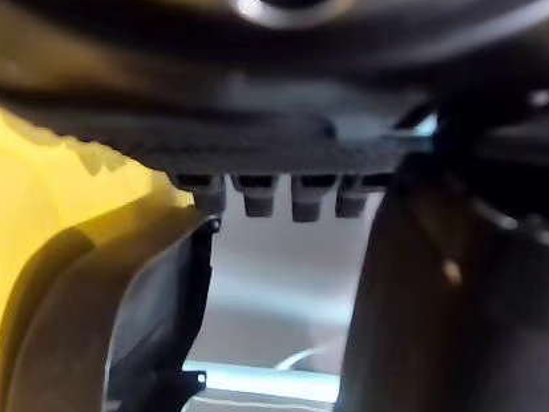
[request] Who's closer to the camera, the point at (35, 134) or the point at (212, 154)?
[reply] The point at (212, 154).
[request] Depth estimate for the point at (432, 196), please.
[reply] Roughly 5 cm.
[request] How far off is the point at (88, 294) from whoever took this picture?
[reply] Roughly 12 cm.
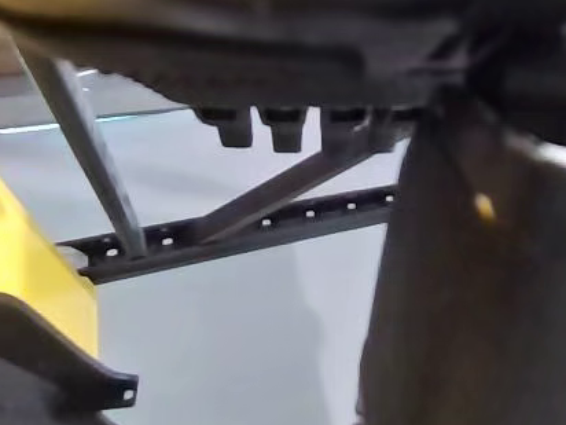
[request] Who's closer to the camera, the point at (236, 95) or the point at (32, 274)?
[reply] The point at (236, 95).
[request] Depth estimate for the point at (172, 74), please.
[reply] Roughly 6 cm.
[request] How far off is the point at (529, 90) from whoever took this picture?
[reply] Roughly 5 cm.
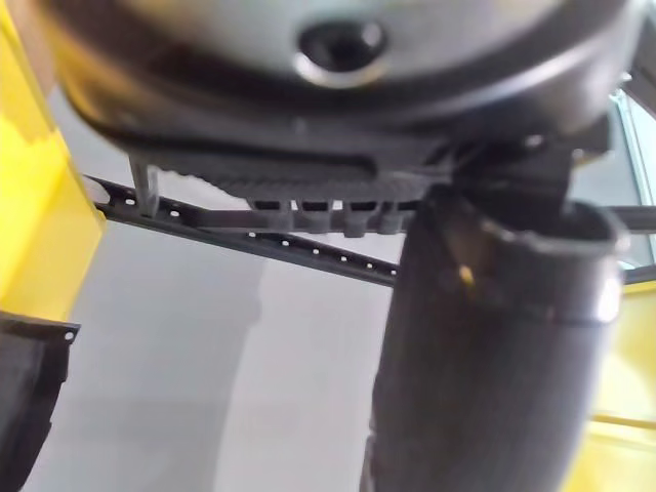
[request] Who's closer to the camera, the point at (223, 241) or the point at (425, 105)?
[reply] The point at (425, 105).
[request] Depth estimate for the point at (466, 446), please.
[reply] Roughly 5 cm.
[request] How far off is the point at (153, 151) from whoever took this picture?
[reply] Roughly 6 cm.
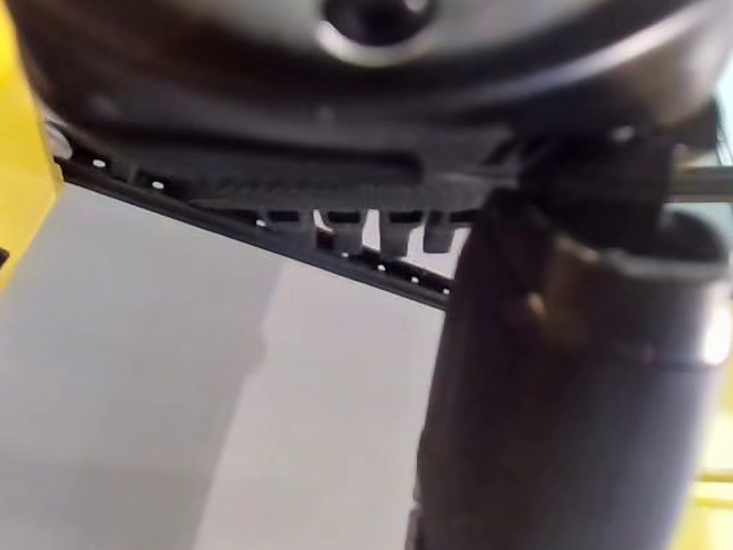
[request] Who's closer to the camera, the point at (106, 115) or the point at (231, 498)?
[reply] The point at (106, 115).
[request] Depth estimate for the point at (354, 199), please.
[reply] Roughly 7 cm.
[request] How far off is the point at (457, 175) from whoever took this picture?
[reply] Roughly 6 cm.
